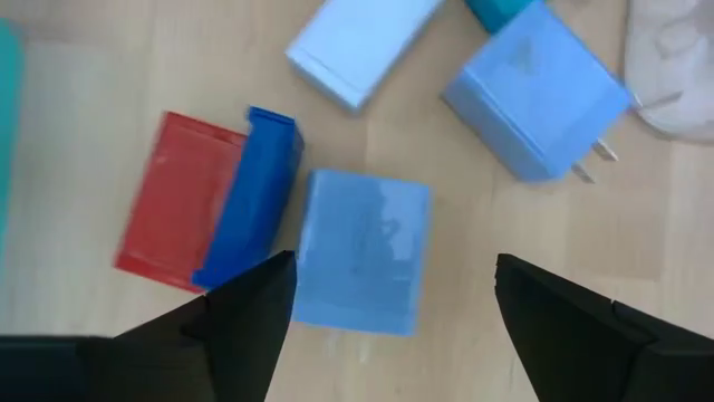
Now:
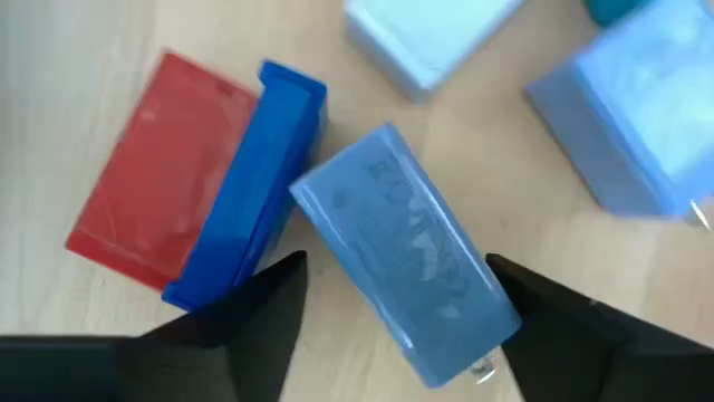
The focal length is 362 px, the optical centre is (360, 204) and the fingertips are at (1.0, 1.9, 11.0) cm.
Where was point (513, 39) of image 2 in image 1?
[426, 52]
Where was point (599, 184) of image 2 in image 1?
[510, 161]
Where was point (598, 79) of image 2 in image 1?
[485, 81]
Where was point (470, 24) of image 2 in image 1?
[384, 53]
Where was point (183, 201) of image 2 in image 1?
[196, 222]
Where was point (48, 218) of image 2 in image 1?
[94, 243]
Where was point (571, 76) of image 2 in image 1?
[465, 80]
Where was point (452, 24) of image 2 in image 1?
[370, 55]
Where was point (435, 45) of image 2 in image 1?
[360, 73]
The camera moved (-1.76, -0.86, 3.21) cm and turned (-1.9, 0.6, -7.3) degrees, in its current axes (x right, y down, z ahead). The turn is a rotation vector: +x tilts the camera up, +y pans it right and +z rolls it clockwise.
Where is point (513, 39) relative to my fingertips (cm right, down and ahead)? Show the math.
Match in image 1: (426, 52)
Lens distortion: small
With the camera's turn undone = (426, 52) rotated by (1.9, -0.6, 7.3) degrees = (443, 48)
Disparity in x = 443 - 513 = -70 px
Pixels from centre = 443 - 360 = 83 px
Depth = (focal length * move right - pixels from centre * move ahead) / disparity = (362 * (-1.76) - 83 * 3.21) / (-70) = (-637.12 - 266.43) / (-70) = -903.55 / (-70) = 12.9 cm
Right of the camera = (x - centre x) * depth / focal length = (513 - 360) * 12.9 / 362 = 5.5 cm
Down from the camera = (y - centre y) * depth / focal length = (39 - 204) * 12.9 / 362 = -5.9 cm
Offset = (right, down, depth) - fingertips = (5.5, -5.9, 12.9) - (1.0, 1.9, 11.0) = (4.5, -7.8, 1.9) cm
Between the fingers? no
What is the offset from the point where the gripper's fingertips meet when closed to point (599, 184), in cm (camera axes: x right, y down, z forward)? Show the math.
Match in image 1: (510, 161)
Lens distortion: small
With the camera's turn undone = (510, 161) rotated by (1.9, -0.6, 7.3) degrees = (511, 168)
Disparity in x = 511 - 599 = -88 px
Pixels from centre = 511 - 360 = 151 px
Depth = (focal length * move right - pixels from centre * move ahead) / disparity = (362 * (-1.76) - 151 * 3.21) / (-88) = (-637.12 - 484.71) / (-88) = -1121.83 / (-88) = 12.7 cm
Right of the camera = (x - centre x) * depth / focal length = (599 - 360) * 12.7 / 362 = 8.4 cm
Down from the camera = (y - centre y) * depth / focal length = (184 - 204) * 12.7 / 362 = -0.7 cm
Offset = (right, down, depth) - fingertips = (8.4, -0.7, 12.7) - (1.0, 1.9, 11.0) = (7.4, -2.6, 1.7) cm
Between the fingers? no
